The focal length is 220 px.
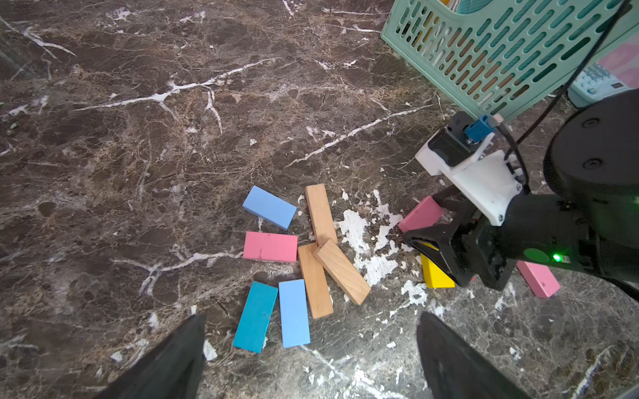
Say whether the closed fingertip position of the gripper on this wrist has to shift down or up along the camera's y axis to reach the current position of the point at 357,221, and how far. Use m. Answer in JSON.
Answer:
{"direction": "up", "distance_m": 0.021}

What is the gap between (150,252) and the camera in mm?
252

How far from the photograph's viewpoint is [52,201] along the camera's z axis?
25.3cm

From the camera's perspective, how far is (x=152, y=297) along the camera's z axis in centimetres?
23.8

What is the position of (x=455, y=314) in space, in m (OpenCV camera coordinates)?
(0.180, 0.136, 0.279)

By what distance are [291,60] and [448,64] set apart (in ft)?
0.844

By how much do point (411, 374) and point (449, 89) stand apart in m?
0.410

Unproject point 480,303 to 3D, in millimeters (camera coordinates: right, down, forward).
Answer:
(218, 127, 288)

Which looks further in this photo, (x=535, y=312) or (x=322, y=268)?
(x=535, y=312)

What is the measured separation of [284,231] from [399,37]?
1.243ft

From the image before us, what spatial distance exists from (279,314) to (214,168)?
188 millimetres

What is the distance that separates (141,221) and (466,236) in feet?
1.137

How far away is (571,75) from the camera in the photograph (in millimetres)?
278

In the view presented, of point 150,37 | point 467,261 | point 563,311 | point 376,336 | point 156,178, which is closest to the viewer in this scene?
point 467,261

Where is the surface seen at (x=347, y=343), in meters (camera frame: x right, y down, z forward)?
(0.040, 0.153, 0.252)

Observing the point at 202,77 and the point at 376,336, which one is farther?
the point at 202,77

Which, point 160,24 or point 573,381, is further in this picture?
point 160,24

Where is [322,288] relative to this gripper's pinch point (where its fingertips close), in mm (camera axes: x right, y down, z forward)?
(12, 45, 159)

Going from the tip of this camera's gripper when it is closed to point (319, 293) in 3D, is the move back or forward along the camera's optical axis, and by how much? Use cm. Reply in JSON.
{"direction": "forward", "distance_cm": 15.7}

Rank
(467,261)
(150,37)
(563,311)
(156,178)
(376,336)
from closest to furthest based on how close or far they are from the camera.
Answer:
1. (467,261)
2. (376,336)
3. (156,178)
4. (563,311)
5. (150,37)

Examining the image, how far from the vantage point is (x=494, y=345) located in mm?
274

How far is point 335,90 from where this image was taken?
36.3 cm

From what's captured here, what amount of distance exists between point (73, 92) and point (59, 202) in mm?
147

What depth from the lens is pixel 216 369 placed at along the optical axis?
22.8 cm

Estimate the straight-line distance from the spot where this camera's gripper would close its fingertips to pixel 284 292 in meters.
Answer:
0.161

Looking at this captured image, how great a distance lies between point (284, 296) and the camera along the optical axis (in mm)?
245

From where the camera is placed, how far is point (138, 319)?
231mm
